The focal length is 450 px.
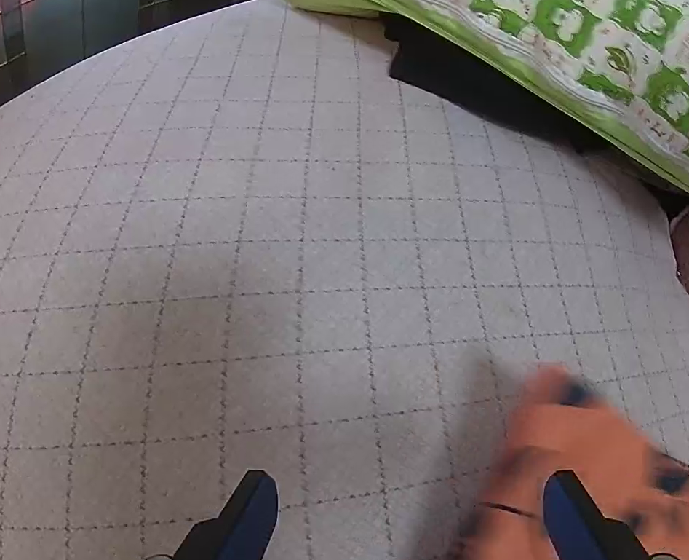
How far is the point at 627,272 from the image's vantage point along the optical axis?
1.069 feet

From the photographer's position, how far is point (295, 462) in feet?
0.60

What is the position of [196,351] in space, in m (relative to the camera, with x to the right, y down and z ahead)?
(-0.070, 0.031, 0.201)

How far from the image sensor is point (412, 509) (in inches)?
7.14

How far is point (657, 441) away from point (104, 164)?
1.362 ft

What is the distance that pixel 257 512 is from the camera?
92mm

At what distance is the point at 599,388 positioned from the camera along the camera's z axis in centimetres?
25.0

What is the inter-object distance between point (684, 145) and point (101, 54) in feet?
1.58

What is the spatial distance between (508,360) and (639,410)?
11.6 cm

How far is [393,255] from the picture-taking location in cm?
26.3

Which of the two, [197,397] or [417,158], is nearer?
[197,397]

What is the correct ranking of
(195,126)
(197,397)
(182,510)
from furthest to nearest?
(195,126) > (197,397) > (182,510)

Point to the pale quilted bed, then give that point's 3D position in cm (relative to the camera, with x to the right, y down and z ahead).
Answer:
(264,261), at (-4.3, -1.1, 23.9)

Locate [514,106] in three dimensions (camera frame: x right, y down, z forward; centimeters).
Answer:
(14.5, -16.2, 36.4)

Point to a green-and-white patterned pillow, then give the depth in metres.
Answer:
[555, 20], 0.265 metres

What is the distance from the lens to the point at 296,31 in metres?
0.38

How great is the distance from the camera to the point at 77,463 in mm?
157

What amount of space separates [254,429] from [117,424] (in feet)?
0.21

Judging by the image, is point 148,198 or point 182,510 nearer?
point 182,510
